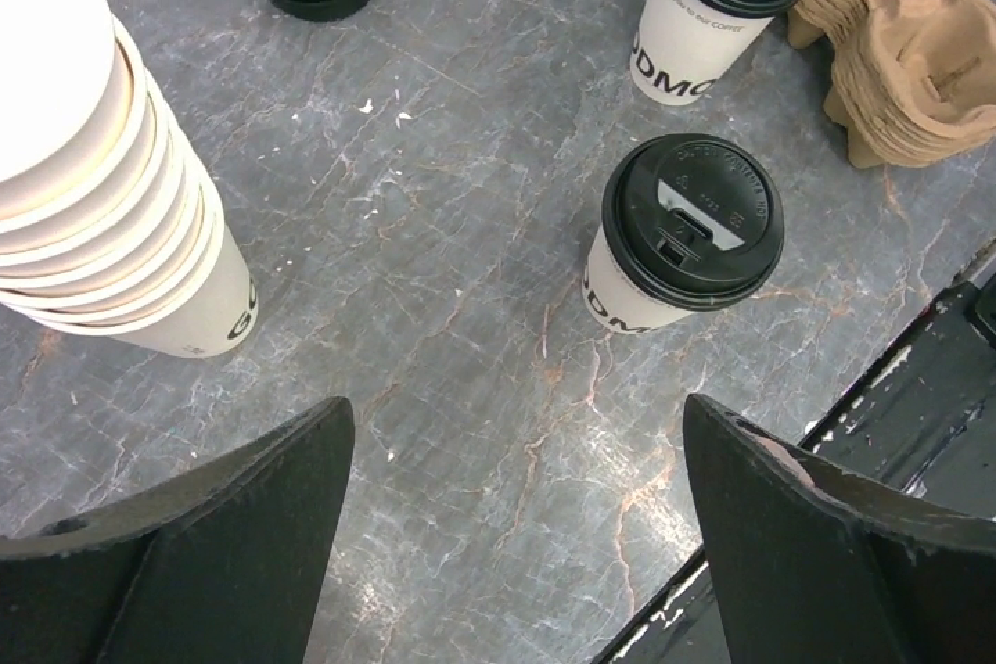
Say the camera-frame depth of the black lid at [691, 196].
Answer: Around 280 mm
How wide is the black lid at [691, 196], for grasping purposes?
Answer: Around 85 mm
